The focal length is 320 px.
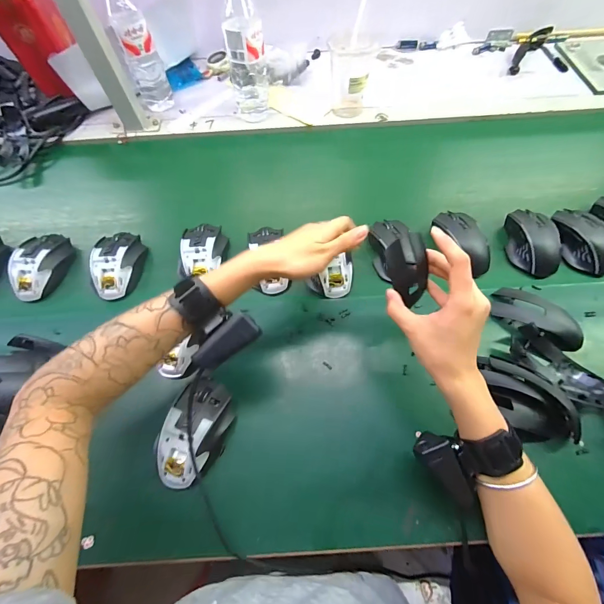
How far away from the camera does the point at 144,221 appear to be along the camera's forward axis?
2.692 feet

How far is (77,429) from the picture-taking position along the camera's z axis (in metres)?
0.260

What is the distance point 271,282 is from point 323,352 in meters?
0.133

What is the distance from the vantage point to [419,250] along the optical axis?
34.1cm

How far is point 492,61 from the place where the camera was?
0.740 metres

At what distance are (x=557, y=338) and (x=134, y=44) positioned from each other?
834 millimetres

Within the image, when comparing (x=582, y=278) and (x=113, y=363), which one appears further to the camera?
(x=582, y=278)

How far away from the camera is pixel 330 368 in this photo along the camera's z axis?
1.373ft

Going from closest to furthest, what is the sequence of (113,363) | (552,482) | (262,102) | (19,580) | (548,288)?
(19,580), (113,363), (552,482), (548,288), (262,102)

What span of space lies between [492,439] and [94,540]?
16.70 inches

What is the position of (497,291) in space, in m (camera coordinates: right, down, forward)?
(0.289, -0.016, 0.466)

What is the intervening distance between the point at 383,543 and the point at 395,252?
309mm

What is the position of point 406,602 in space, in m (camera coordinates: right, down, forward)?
(0.136, 0.392, 0.412)

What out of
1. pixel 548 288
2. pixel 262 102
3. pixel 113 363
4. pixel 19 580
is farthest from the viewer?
pixel 262 102

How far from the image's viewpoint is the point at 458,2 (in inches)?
28.95

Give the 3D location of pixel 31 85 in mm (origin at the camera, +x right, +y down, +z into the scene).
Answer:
(-602, -480, 702)

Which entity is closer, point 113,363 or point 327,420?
point 113,363

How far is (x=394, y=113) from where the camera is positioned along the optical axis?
68.6cm

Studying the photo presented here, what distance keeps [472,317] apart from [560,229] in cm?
34.8

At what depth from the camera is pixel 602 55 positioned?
716 mm

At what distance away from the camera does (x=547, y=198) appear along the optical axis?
0.544m

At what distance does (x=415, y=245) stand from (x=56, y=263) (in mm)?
535

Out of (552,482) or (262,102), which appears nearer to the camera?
(552,482)
